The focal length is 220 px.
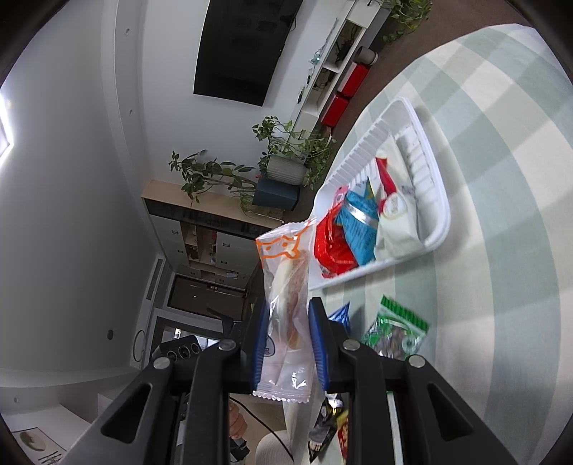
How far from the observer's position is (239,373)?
2.74 inches

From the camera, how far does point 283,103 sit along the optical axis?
1811mm

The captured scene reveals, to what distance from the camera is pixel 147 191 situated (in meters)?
2.770

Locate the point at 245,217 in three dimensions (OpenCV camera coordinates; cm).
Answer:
(-60.5, -44.9, 310.3)

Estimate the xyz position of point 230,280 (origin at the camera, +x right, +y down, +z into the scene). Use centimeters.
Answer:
(-132.0, 72.8, 497.1)

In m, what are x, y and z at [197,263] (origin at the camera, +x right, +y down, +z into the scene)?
(-2.016, 0.326, 4.659)

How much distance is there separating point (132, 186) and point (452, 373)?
3656 millimetres

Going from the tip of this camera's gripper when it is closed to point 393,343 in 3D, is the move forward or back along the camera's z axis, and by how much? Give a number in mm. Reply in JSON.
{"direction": "forward", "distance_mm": 42}

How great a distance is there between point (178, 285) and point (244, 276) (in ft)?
6.029

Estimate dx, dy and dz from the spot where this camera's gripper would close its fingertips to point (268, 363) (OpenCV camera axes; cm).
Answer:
(-1.3, 3.4, -0.7)

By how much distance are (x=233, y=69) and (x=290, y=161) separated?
114.8 cm

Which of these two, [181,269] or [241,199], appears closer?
[241,199]

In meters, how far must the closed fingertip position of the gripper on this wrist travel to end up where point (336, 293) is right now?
0.216

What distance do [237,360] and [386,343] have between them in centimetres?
15.8

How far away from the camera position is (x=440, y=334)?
13.2 centimetres

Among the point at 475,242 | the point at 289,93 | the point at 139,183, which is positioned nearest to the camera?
the point at 475,242

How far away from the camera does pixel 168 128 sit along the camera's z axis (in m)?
2.062

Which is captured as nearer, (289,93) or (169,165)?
(289,93)

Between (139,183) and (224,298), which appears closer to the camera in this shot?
(139,183)

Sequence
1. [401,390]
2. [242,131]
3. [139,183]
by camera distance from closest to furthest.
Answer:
[401,390] → [242,131] → [139,183]

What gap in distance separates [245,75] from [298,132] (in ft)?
2.540

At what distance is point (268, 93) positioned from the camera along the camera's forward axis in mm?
1729

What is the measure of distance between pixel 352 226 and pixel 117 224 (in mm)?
3651

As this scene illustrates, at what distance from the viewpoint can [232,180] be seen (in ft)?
8.527

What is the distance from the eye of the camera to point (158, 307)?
444.1cm

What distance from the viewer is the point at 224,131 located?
2.131 metres

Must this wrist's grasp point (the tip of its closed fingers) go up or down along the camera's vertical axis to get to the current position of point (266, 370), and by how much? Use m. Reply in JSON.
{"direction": "down", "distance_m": 0.038}
